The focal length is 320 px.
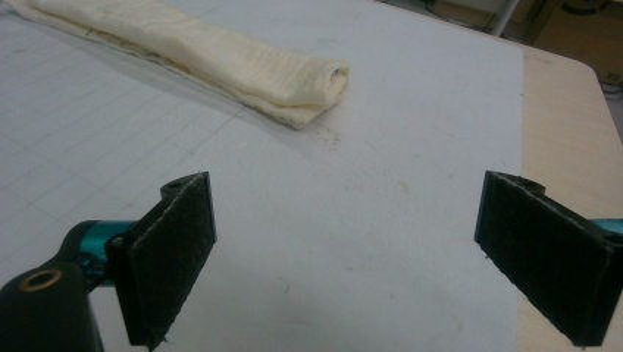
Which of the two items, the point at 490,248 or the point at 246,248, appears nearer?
the point at 490,248

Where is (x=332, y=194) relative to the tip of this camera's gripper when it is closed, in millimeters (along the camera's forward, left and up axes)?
(77, -4, -5)

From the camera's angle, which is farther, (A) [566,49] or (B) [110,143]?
(A) [566,49]

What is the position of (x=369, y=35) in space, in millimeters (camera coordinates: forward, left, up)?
(352, -65, 154)

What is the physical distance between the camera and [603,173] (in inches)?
9.58

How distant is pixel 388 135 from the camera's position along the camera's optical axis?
23.4cm

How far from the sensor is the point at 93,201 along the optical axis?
0.165 m

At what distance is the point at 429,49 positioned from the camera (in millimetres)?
347

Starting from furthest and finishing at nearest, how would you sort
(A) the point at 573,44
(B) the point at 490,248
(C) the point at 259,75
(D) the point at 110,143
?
1. (A) the point at 573,44
2. (C) the point at 259,75
3. (D) the point at 110,143
4. (B) the point at 490,248

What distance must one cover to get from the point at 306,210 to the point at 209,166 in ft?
0.214

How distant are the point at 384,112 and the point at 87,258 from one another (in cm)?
22.5

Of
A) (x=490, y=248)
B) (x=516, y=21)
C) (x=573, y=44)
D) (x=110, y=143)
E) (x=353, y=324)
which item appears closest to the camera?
(x=490, y=248)

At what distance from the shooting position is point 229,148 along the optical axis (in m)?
0.204

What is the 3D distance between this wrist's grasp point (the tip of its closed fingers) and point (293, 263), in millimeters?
59

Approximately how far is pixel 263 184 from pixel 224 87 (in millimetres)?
93

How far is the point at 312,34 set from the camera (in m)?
0.336

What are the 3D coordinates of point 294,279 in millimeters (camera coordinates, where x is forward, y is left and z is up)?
(150, 8, -49)

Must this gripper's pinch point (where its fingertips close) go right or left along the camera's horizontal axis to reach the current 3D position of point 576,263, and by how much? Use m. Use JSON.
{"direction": "right", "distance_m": 0.046}

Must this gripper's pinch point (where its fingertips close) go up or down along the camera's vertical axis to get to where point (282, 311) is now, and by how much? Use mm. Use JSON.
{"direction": "down", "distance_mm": 53}

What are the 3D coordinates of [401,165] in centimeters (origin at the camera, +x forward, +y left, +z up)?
(21.4, -6.1, 0.7)

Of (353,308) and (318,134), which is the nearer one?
(353,308)

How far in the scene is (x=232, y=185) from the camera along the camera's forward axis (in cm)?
18.4

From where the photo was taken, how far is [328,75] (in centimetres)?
22.1

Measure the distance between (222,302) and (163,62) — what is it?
0.205 m

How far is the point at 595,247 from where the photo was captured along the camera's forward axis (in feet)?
0.202

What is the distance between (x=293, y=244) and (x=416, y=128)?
141 mm

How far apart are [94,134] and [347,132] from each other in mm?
165
